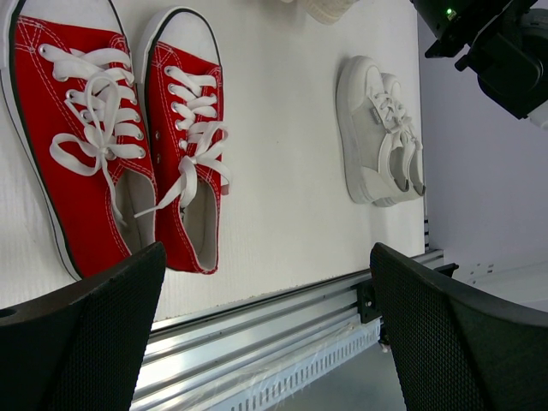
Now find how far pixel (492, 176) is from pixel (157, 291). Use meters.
0.855 meters.
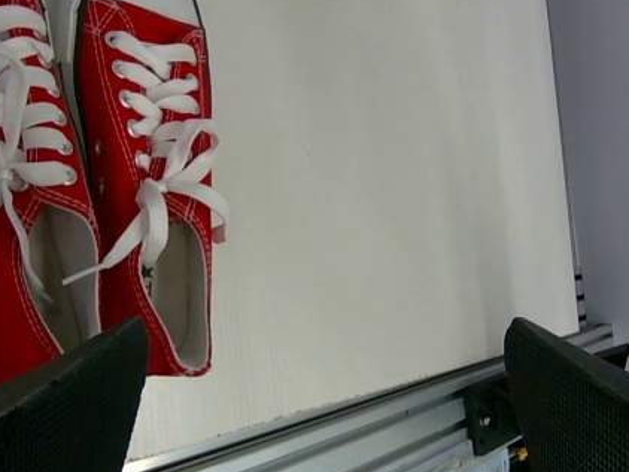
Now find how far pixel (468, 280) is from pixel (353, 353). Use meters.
0.189 meters.
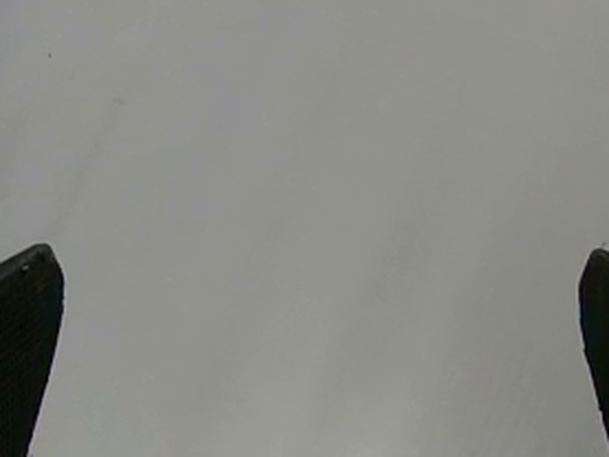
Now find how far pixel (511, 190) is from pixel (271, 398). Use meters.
0.155 meters.
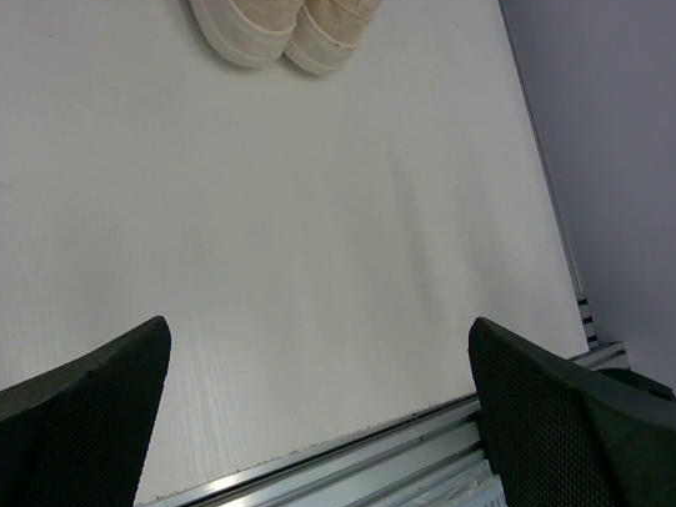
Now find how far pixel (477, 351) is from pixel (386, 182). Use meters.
0.406 meters.
